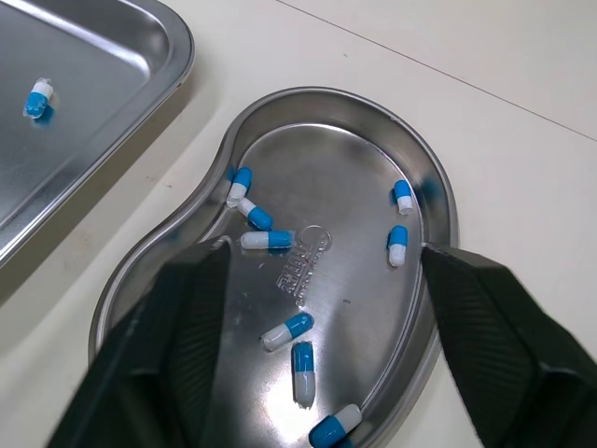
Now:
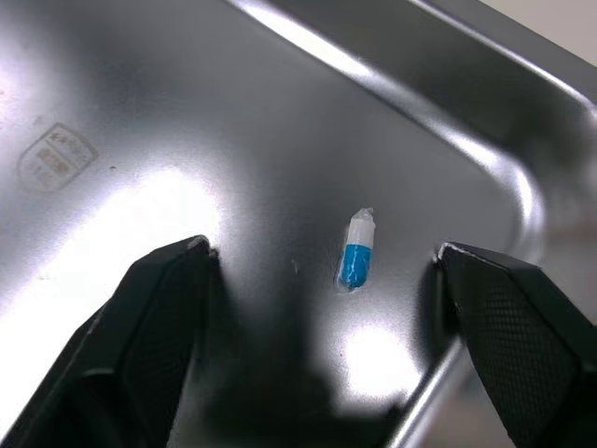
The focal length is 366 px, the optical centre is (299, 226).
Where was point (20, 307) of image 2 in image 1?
out of view
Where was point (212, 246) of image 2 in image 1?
out of view
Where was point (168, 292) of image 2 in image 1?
on the gripper
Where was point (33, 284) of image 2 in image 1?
out of view
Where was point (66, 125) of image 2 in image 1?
out of view
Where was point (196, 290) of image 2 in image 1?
on the gripper
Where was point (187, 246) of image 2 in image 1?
on the gripper
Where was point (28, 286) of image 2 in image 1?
out of view
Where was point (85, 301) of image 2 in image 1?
out of view
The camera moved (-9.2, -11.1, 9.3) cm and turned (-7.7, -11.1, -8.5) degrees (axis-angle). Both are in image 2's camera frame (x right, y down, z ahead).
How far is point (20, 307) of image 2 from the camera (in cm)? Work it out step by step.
Same point in image 1: out of view, so can't triangulate
Depth ≈ 9.9 cm
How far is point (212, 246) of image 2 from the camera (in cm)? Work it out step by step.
Same point in image 1: out of view, so can't triangulate
Depth ≈ 10.7 cm
